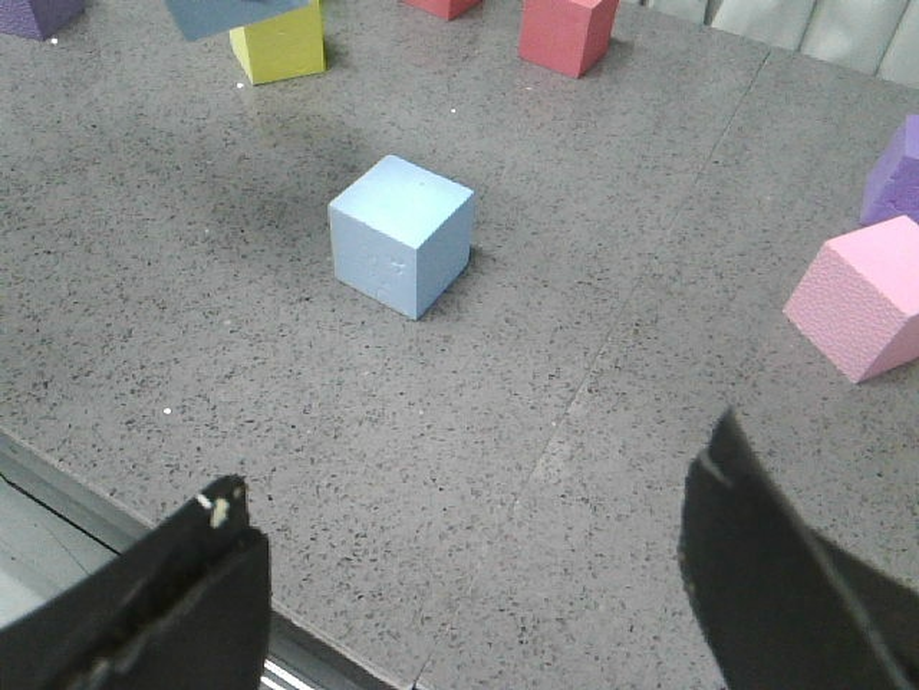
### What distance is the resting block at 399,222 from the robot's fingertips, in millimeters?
Roughly 282 millimeters

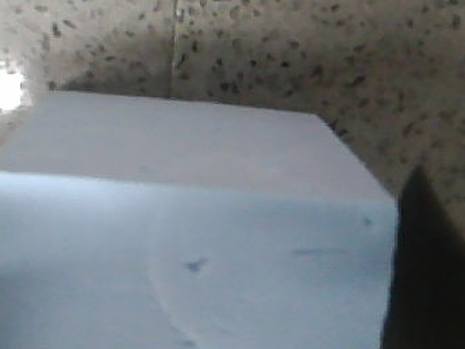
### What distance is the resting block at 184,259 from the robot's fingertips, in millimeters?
Roughly 22 millimeters

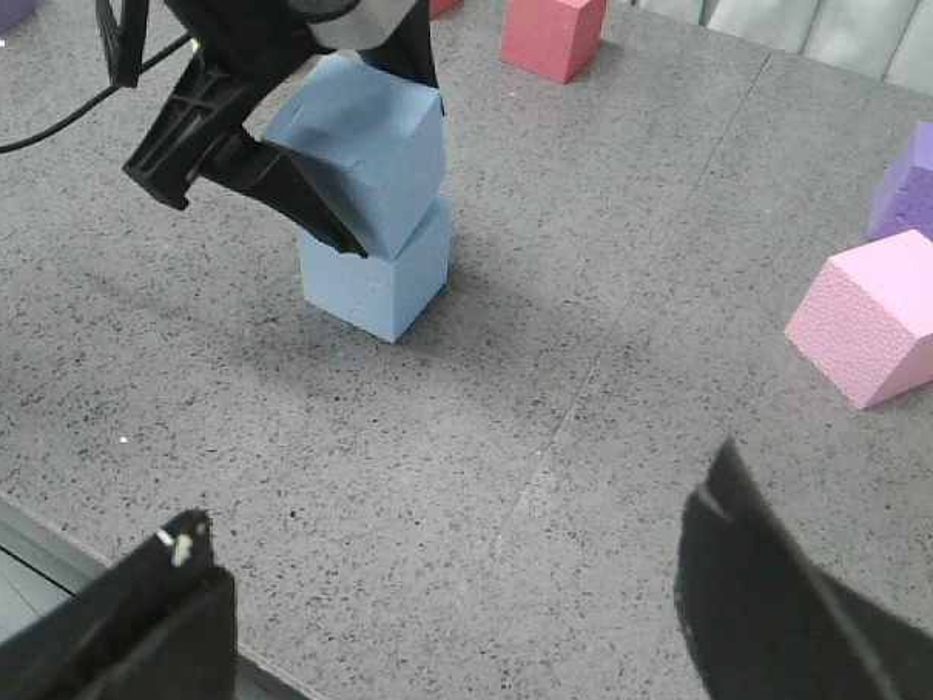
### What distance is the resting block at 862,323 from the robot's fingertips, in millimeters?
Roughly 348 millimeters

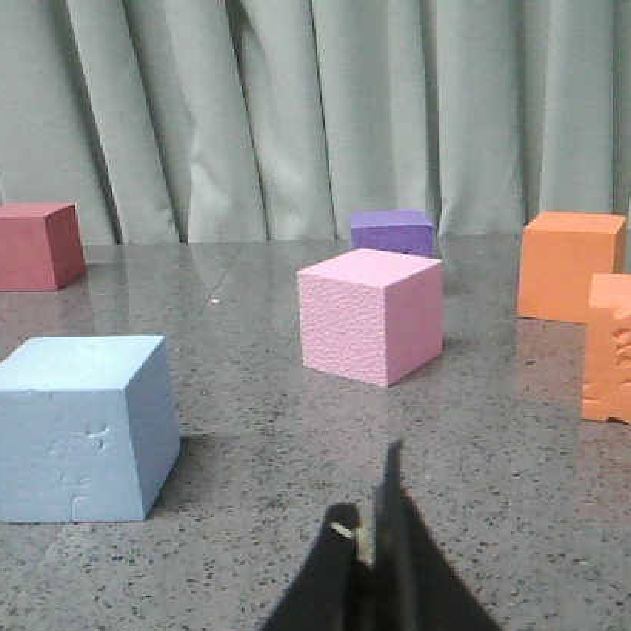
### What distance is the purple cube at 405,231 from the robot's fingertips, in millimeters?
Roughly 441 millimeters

